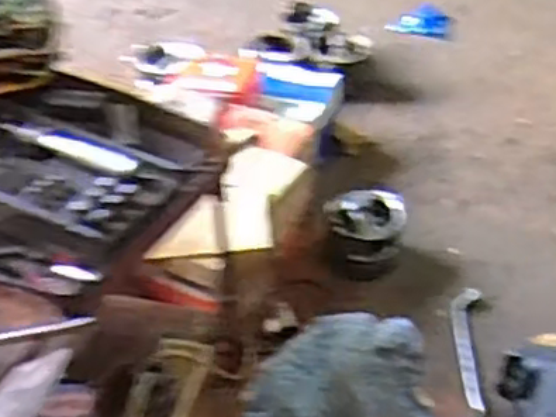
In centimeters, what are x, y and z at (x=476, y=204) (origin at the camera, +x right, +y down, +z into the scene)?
(27.2, -0.5, 119.8)

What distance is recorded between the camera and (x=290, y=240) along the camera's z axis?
110.6cm

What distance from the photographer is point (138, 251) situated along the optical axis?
633mm

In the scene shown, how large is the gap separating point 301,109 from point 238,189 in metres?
0.31

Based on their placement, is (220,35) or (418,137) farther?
(220,35)

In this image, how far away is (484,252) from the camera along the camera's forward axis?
1.13m

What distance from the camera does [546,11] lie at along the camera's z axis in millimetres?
1685

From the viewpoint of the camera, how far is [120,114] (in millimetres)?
744

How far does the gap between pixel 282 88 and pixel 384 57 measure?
1.663 feet

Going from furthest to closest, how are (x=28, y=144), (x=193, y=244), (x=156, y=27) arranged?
(x=156, y=27)
(x=193, y=244)
(x=28, y=144)

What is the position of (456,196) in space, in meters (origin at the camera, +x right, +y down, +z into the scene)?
(0.248, -0.017, 1.217)

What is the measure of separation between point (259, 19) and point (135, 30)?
222mm

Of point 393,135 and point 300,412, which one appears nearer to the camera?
point 300,412

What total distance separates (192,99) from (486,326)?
1.516ft

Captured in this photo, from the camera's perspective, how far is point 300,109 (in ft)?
4.04

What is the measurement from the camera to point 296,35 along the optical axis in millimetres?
1439

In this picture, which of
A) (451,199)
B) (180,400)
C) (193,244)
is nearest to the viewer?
(180,400)

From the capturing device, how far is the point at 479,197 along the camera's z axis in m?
1.21

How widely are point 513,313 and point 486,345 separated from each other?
5.3 cm

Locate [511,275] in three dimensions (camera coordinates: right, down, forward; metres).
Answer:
(0.290, 0.083, 1.080)

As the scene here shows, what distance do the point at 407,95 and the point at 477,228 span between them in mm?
352

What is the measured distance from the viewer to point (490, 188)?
1.22 meters

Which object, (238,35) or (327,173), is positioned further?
(238,35)
